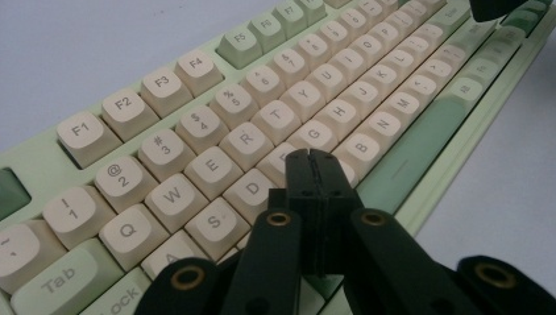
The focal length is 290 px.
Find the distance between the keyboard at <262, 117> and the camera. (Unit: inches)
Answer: 5.1 inches.
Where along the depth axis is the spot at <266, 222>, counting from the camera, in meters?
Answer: 0.068 meters.
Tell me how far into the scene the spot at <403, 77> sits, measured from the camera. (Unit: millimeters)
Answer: 158 millimeters.
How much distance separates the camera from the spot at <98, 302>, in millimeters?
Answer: 90 millimeters.
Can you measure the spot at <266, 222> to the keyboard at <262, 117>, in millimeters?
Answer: 70 millimeters.
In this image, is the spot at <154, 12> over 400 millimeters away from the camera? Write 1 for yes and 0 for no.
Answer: 0
